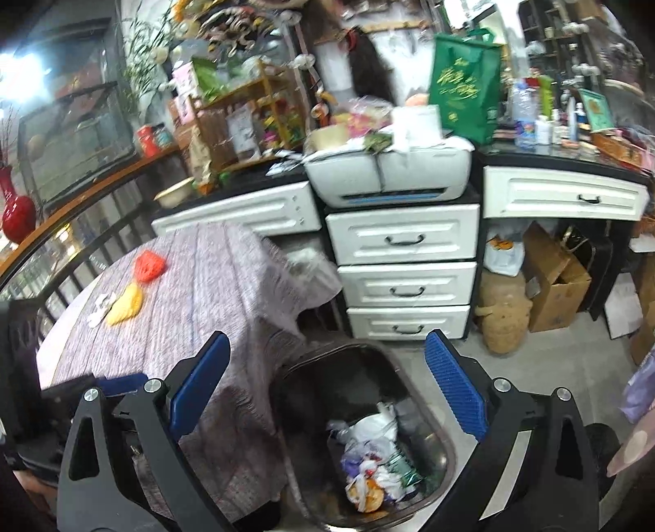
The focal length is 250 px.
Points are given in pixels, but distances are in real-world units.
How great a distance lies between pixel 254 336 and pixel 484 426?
0.26 meters

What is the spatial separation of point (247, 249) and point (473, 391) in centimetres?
39.9

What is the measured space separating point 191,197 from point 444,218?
86.3 centimetres

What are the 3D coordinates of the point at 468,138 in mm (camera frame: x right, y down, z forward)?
(380, -343, 545)

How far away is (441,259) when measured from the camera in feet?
2.27

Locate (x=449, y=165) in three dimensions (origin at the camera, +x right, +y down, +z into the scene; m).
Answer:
(0.275, -0.226, 0.496)

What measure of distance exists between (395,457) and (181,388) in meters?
0.50

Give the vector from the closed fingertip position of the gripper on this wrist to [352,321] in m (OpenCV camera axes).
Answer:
(0.084, 0.172, 0.783)

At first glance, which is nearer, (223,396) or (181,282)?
(223,396)

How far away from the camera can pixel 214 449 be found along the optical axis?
186mm

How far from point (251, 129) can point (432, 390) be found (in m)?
1.15

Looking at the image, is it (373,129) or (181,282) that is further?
(373,129)

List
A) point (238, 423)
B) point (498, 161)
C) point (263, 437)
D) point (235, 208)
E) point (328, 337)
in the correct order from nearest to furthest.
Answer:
1. point (238, 423)
2. point (263, 437)
3. point (498, 161)
4. point (235, 208)
5. point (328, 337)

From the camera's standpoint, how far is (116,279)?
1.642 ft

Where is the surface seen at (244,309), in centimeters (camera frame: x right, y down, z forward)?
(-10.1, 5.3, 28.4)

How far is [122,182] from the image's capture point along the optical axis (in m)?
0.86

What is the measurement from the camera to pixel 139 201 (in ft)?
4.36

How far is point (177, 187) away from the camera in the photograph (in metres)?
0.81

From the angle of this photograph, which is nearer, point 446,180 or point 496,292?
point 446,180

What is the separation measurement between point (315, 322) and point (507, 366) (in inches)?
32.55

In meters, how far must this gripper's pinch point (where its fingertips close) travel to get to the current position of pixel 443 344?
0.06

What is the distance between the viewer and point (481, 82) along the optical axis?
1.370 feet

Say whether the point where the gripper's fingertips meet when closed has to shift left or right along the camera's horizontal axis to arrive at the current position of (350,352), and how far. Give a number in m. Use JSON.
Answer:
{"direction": "right", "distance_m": 0.035}

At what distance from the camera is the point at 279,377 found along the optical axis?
1.232 ft

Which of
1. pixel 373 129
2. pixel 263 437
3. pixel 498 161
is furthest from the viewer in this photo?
pixel 373 129

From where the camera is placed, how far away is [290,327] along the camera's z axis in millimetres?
365

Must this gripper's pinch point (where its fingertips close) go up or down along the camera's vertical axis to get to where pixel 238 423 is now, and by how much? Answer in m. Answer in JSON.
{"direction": "down", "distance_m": 0.137}
